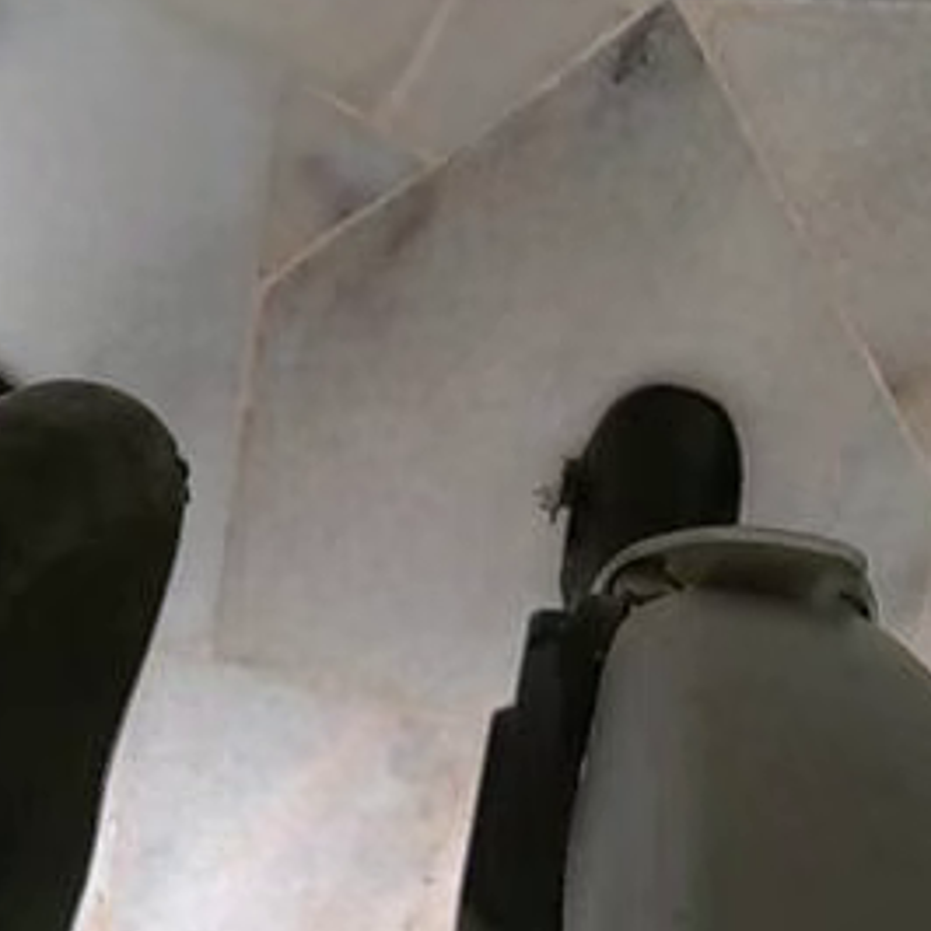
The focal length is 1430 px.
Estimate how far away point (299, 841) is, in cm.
65.0
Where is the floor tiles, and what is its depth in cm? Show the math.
Position in the image: (729, 176)
Endpoints: (219, 620), (827, 288)
Size in pixels = √((827 − 219)² + (620 − 288)²) = 693 px
True size ≈ 29.7 cm
Distance from the camera = focal length × true size ÷ size in pixels = 1430 × 29.7 ÷ 693 = 61.3 cm
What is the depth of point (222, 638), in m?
0.63
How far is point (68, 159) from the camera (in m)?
0.59
